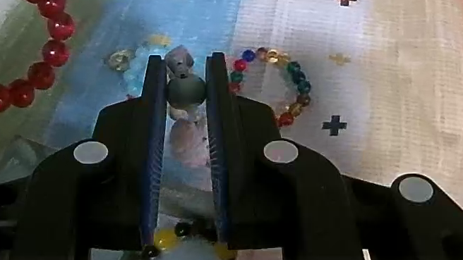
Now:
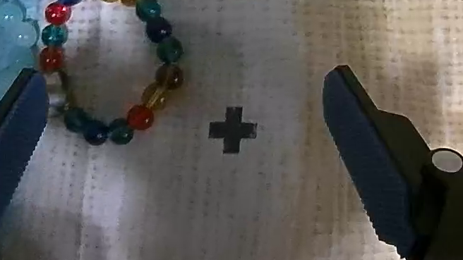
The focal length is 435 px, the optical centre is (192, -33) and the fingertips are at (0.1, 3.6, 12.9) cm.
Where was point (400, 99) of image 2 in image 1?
[416, 122]
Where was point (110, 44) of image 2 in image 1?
[270, 83]
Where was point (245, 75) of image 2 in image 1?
[340, 102]
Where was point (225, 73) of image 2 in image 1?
[330, 101]
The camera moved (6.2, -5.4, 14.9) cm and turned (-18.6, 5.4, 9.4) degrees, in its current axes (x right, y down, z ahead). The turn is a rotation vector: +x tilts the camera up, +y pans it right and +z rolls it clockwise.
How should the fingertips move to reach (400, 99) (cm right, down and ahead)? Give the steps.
Same point in image 1: (416, 122)
Lens distortion: too large to triangulate
Depth by eye ~ 13.6 cm
Right of the camera ~ 7.4 cm
Down from the camera ~ 4.7 cm
Offset = (right, down, depth) - fingertips = (7.4, 4.7, 13.6) - (0.1, 3.6, 12.9) = (7.3, 1.1, 0.7) cm
Between the fingers? no
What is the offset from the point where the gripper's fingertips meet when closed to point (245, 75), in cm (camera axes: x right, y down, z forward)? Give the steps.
Same point in image 1: (340, 102)
Lens distortion: too large to triangulate
Depth by eye ~ 14.8 cm
Right of the camera ~ 1.9 cm
Down from the camera ~ 3.8 cm
Offset = (right, down, depth) - fingertips = (1.9, 3.8, 14.8) - (0.1, 3.6, 12.9) = (1.8, 0.2, 1.9) cm
Between the fingers? no
